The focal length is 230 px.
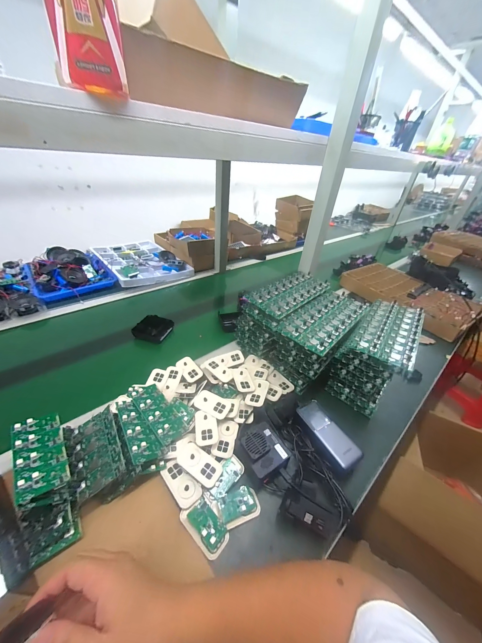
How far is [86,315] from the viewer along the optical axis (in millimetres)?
824

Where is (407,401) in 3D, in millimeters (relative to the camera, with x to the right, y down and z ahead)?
(439, 210, 617)

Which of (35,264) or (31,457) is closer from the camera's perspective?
(31,457)

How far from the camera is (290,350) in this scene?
0.53 meters

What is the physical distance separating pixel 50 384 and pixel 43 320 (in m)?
0.30

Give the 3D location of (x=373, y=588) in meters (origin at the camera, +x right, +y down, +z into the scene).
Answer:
(0.152, 0.305, 0.268)

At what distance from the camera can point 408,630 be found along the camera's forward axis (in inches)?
8.67

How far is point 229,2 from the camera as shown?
61.2cm

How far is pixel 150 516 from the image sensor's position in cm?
35.3

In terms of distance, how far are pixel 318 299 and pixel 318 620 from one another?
0.52 meters

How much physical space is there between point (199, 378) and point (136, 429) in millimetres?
180

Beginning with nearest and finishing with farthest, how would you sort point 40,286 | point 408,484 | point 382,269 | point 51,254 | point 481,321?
1. point 408,484
2. point 40,286
3. point 51,254
4. point 382,269
5. point 481,321

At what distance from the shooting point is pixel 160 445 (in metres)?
0.40

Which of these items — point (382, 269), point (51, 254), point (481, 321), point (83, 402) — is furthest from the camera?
point (481, 321)

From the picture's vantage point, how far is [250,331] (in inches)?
24.22

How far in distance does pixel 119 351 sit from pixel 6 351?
38.9 cm

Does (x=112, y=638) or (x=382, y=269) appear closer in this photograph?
(x=112, y=638)

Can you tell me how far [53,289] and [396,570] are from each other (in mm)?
1523

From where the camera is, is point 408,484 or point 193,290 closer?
point 408,484

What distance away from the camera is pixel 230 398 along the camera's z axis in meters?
0.50

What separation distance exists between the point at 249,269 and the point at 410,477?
1.02 meters

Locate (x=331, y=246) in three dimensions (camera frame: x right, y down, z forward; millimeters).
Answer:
(726, -602, 1878)

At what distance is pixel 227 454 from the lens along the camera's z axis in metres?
0.42
